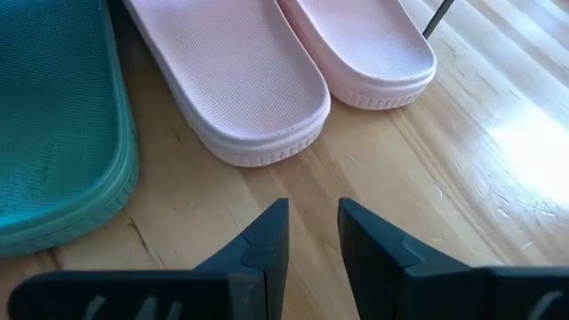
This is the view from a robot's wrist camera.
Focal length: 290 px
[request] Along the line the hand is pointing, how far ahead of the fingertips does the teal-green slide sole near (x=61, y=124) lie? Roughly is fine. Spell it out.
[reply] three centimetres
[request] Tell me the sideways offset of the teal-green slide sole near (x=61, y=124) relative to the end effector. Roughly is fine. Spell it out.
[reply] left: twelve centimetres
